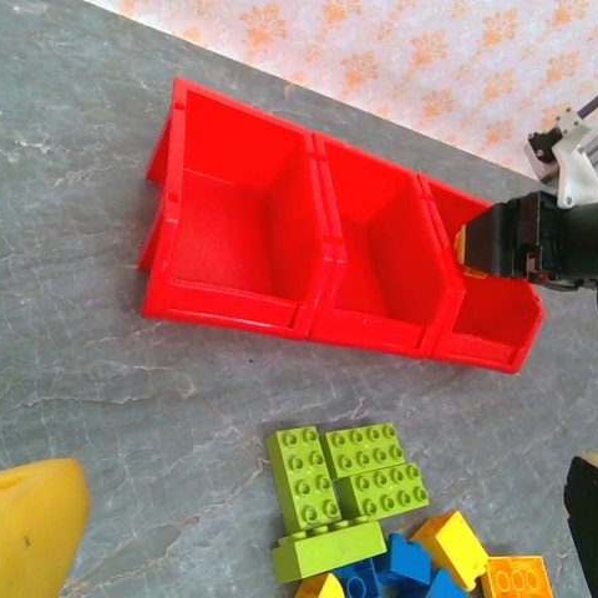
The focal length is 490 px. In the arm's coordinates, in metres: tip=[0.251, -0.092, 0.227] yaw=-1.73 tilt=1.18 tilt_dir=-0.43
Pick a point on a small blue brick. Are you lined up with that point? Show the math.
Small blue brick: pixel (404, 563)
Where the gripper would land if lowered straight down: (91, 593)
Offset right in the picture ≈ 0.177 m
Offset up in the picture ≈ 0.023 m
Picture right, in the arm's axes = (cos(yaw), sin(yaw)) = (cos(-1.73), sin(-1.73)) = (-0.159, -0.987)
Picture up, in the arm's axes = (-sin(yaw), cos(yaw)) = (0.987, -0.159)
Move = offset right * picture right + offset up * picture up = 0.177 * (-0.159, -0.987) + 0.023 * (0.987, -0.159) = (-0.005, -0.178) m
New position = tip + move = (0.251, -0.092) + (-0.005, -0.178) = (0.246, -0.270) m
Distance to move = sqrt((-0.005)^2 + (-0.178)^2) = 0.178 m
Lined up (within 0.02 m)? 0.178 >= 0.02, so no
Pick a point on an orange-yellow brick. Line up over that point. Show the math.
Orange-yellow brick: pixel (454, 547)
Where the gripper would land if lowered straight down: (91, 593)
Offset right in the picture ≈ 0.222 m
Offset up in the picture ≈ 0.037 m
Picture right, in the arm's axes = (cos(yaw), sin(yaw)) = (cos(-1.73), sin(-1.73)) = (-0.159, -0.987)
Picture up, in the arm's axes = (-sin(yaw), cos(yaw)) = (0.987, -0.159)
Move = offset right * picture right + offset up * picture up = 0.222 * (-0.159, -0.987) + 0.037 * (0.987, -0.159) = (0.001, -0.225) m
New position = tip + move = (0.251, -0.092) + (0.001, -0.225) = (0.252, -0.317) m
Distance to move = sqrt(0.001^2 + (-0.225)^2) = 0.225 m
Lined up before moving (within 0.02 m)? 0.225 >= 0.02, so no
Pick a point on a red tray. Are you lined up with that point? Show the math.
Red tray: pixel (288, 233)
Where the gripper would land if lowered straight down: (91, 593)
Offset right in the picture ≈ 0.077 m
Offset up in the picture ≈ 0.252 m
Picture right, in the arm's axes = (cos(yaw), sin(yaw)) = (cos(-1.73), sin(-1.73)) = (-0.159, -0.987)
Picture up, in the arm's axes = (-sin(yaw), cos(yaw)) = (0.987, -0.159)
Move = offset right * picture right + offset up * picture up = 0.077 * (-0.159, -0.987) + 0.252 * (0.987, -0.159) = (0.236, -0.116) m
New position = tip + move = (0.251, -0.092) + (0.236, -0.116) = (0.487, -0.208) m
Distance to move = sqrt(0.236^2 + (-0.116)^2) = 0.263 m
Lined up (within 0.02 m)? 0.263 >= 0.02, so no
